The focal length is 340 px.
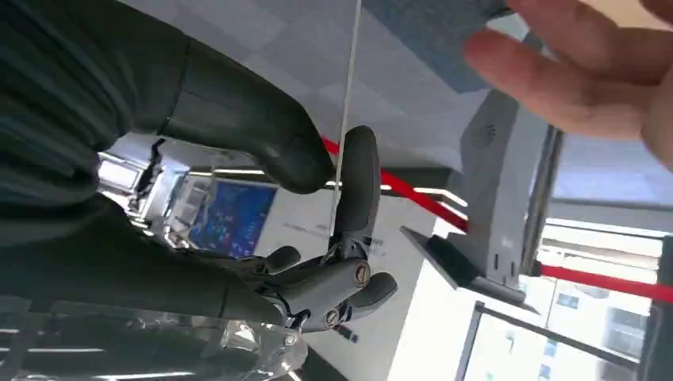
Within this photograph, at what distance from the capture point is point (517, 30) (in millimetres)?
1342

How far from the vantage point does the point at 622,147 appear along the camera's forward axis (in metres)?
1.783

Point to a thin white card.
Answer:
(345, 116)

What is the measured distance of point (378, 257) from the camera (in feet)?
10.609
